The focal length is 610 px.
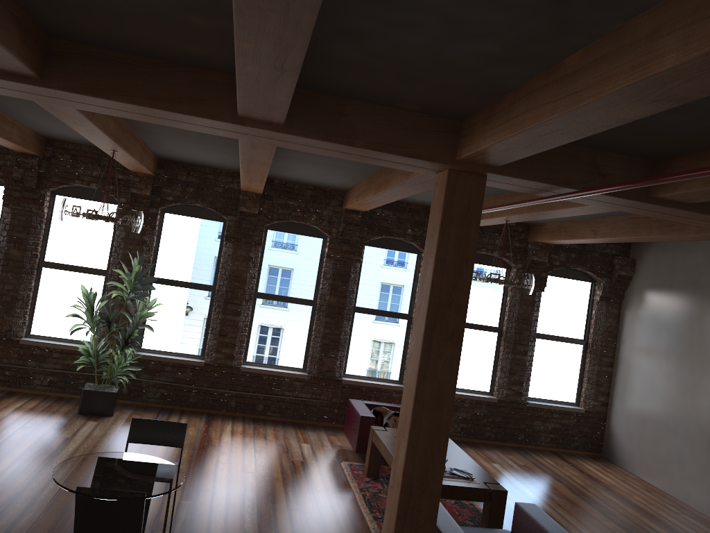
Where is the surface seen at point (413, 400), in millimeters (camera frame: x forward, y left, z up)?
(4200, -401, -1112)

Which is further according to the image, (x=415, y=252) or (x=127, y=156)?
(x=415, y=252)

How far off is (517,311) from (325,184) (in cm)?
359

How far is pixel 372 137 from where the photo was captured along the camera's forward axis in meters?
4.06

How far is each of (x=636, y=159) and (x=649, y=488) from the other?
580 centimetres

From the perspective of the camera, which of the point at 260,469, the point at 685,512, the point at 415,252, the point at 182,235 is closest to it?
the point at 260,469

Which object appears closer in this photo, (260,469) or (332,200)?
(260,469)

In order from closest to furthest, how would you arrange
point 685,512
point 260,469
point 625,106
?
point 625,106 < point 260,469 < point 685,512

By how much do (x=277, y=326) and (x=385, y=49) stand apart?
6.44 meters

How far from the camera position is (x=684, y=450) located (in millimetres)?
7967

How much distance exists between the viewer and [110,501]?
3.32 m

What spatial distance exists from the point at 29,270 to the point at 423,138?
6.46m

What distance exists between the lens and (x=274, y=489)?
6.13 m

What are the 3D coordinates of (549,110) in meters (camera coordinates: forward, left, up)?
(2.89, -0.92, 0.60)

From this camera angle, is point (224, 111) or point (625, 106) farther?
point (224, 111)

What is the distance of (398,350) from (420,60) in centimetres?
668

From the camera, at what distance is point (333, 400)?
8.91 metres

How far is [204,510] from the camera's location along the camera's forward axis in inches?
212

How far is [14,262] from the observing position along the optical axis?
819 centimetres

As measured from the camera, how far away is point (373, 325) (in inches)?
363

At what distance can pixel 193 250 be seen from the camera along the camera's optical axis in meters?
8.79

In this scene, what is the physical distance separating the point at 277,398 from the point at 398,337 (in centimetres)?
199

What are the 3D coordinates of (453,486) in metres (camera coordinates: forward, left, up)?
(5.39, -0.86, -2.18)
